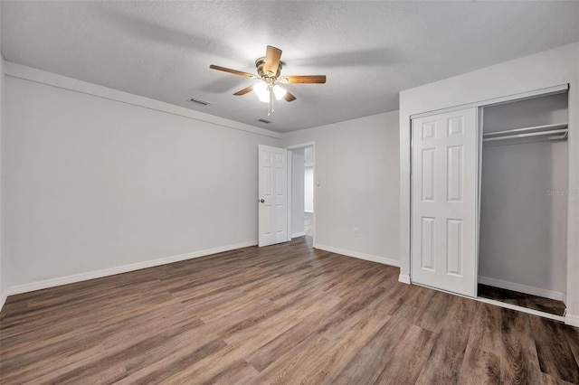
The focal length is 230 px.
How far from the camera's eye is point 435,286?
2848mm

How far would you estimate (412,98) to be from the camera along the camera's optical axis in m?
3.03

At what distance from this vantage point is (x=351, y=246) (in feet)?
14.1

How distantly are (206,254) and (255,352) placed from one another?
2.80 meters

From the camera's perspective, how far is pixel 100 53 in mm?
2352

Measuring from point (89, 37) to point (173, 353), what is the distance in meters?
2.83

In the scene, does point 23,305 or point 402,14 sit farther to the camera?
point 23,305

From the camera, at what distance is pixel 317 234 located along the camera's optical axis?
15.8ft

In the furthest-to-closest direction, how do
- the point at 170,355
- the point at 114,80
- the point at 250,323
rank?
the point at 114,80 > the point at 250,323 > the point at 170,355

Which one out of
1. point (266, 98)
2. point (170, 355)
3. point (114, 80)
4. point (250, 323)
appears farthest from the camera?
point (114, 80)

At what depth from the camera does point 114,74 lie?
277 cm

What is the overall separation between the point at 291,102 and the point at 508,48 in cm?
246

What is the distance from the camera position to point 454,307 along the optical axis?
7.88ft

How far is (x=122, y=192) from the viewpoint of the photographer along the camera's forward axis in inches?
130

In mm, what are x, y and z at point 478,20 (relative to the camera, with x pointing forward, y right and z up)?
(1824, 1502, 1373)

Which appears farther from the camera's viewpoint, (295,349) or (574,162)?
(574,162)

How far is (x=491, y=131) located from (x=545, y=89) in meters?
0.79

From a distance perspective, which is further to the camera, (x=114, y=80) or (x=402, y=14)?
(x=114, y=80)

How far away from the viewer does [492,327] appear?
2057mm

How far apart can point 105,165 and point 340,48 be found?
132 inches

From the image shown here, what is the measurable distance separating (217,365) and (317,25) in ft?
8.89

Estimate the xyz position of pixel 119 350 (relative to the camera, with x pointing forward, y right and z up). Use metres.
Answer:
(1.74, -1.29, -1.20)

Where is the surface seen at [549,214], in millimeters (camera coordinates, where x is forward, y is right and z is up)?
(2652, 3012, -257)
